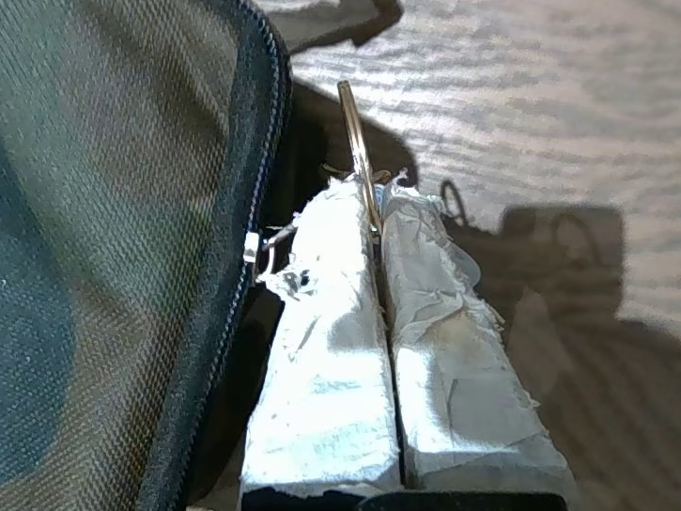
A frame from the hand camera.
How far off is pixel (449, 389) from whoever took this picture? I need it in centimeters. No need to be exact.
8 centimeters

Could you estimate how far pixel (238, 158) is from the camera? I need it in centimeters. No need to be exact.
12 centimeters

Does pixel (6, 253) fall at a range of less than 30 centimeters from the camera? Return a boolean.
true

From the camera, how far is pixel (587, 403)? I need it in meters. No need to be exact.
0.29 meters

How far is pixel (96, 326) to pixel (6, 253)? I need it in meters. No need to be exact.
0.02 meters

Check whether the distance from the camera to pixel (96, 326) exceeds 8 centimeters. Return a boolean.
true

